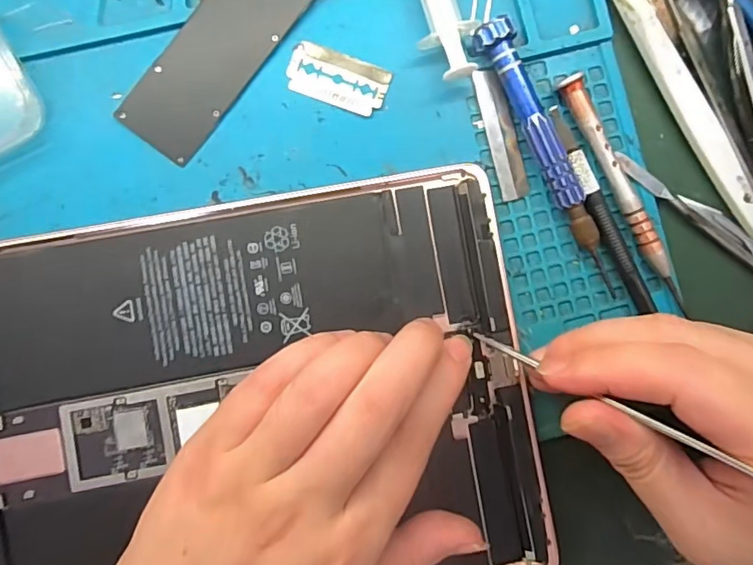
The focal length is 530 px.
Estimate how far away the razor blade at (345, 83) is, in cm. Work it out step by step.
Edges: (288, 62), (385, 98)
Real size across the view ≈ 4.4 cm
Apparent size = √((385 - 288)² + (98 - 62)²) = 103 px
Distance from the camera = focal length · real size / apparent size = 530 · 4.4 / 103 = 22.6 cm
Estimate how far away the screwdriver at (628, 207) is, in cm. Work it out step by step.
Edges: (566, 76), (681, 312)
Real size across the view ≈ 11.2 cm
Apparent size = √((681 - 566)² + (312 - 76)²) = 263 px
Distance from the camera = focal length · real size / apparent size = 530 · 11.2 / 263 = 22.6 cm
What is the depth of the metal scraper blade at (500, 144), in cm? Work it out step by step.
Edges: (482, 69), (517, 200)
Real size across the view ≈ 5.9 cm
Apparent size = √((517 - 482)² + (200 - 69)²) = 136 px
Distance from the camera = focal length · real size / apparent size = 530 · 5.9 / 136 = 23.0 cm
